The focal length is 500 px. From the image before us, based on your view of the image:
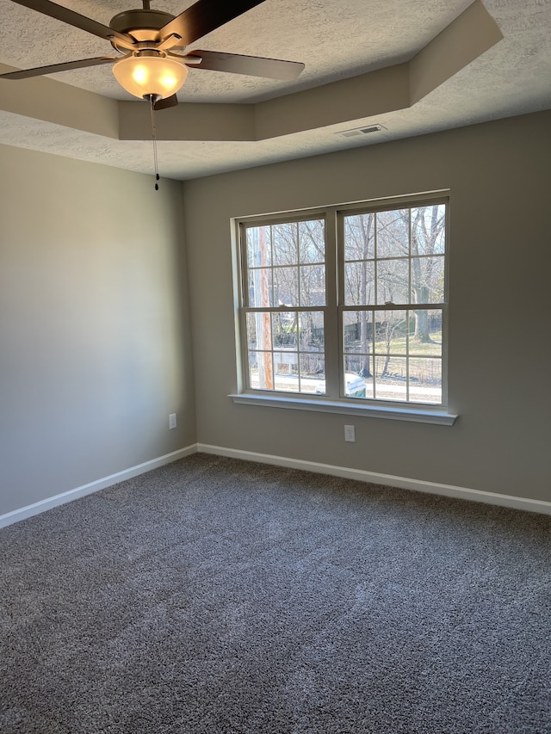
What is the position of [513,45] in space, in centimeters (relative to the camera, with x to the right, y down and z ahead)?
(98, -132, 205)

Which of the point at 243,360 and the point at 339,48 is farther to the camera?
the point at 243,360

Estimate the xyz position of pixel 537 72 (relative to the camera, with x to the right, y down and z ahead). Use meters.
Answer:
(1.22, -1.37, 2.32)

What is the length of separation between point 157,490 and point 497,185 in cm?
310

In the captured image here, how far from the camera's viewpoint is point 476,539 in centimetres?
283

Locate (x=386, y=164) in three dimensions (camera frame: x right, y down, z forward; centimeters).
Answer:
(76, -138, 341)

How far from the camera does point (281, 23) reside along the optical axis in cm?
221

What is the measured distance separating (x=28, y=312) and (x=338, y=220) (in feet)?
7.43

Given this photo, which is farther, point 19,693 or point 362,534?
point 362,534

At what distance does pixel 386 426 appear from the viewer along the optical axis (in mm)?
3639

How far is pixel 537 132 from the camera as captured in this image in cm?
289

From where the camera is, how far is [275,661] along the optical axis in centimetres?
196

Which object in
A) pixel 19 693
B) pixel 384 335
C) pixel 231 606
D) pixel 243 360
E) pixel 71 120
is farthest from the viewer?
pixel 243 360

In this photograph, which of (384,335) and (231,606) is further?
(384,335)

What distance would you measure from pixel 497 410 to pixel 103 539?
102 inches

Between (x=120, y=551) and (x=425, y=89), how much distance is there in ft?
9.84

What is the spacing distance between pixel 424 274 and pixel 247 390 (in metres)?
1.80

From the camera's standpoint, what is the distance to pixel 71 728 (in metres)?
1.69

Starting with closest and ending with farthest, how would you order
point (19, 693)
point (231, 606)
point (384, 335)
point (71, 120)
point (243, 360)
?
point (19, 693) < point (231, 606) < point (71, 120) < point (384, 335) < point (243, 360)

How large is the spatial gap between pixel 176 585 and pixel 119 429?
1713 millimetres

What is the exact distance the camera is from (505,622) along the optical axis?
2146 mm

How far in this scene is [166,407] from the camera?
4332 millimetres

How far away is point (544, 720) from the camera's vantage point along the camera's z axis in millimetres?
1659
